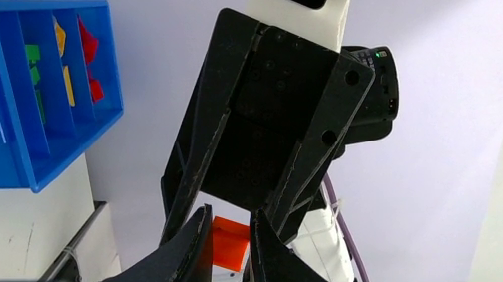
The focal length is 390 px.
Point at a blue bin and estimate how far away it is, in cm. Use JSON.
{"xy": [3, 145], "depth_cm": 40.7}
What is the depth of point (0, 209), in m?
0.492
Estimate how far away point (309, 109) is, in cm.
20.5
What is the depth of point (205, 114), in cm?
18.1
